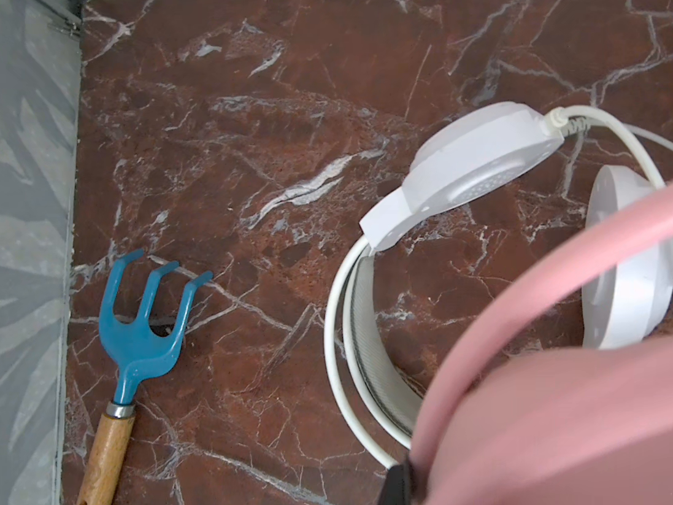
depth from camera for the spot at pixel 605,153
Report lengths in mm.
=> 266 millimeters
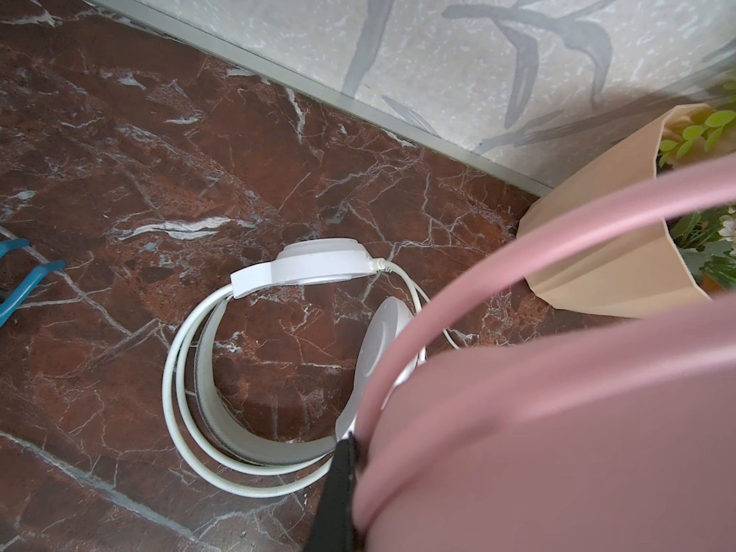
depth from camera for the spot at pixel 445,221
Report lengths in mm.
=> 427 millimeters
